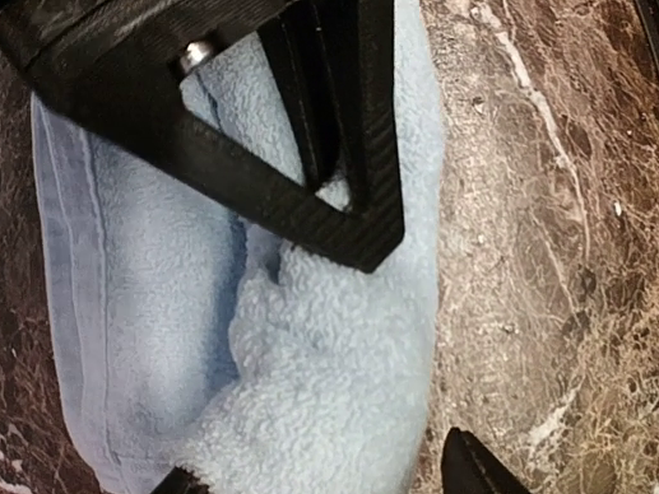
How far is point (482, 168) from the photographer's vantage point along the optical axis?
147 mm

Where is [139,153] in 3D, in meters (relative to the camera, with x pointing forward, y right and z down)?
(0.059, -0.028, -0.014)

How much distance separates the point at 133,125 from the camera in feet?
0.185

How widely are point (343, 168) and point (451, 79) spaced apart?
0.078 metres

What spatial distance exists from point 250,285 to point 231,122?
41mm

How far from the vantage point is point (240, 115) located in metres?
0.103

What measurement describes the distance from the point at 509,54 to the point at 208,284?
137mm

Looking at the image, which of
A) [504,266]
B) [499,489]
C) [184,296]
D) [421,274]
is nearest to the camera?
[499,489]

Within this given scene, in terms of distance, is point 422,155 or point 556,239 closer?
point 422,155

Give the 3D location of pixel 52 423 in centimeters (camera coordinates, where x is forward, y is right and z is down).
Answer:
(14.1, -11.0, 7.2)

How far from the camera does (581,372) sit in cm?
14.8

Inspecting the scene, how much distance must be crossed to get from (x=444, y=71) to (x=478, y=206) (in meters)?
0.051

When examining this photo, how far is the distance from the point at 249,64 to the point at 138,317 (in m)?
0.081

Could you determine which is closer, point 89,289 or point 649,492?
point 89,289

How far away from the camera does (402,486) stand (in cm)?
8.8

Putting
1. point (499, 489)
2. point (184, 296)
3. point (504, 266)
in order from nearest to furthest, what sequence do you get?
point (499, 489) → point (184, 296) → point (504, 266)

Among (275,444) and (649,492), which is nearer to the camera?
(275,444)

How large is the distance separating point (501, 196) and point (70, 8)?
0.141m

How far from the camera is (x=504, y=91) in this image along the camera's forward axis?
0.147 metres

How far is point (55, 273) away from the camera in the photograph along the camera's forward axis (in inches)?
5.15

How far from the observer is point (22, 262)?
14.1 centimetres

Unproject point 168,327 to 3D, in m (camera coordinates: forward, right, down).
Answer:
(0.124, -0.048, 0.025)

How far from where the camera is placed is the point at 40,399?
0.462 feet
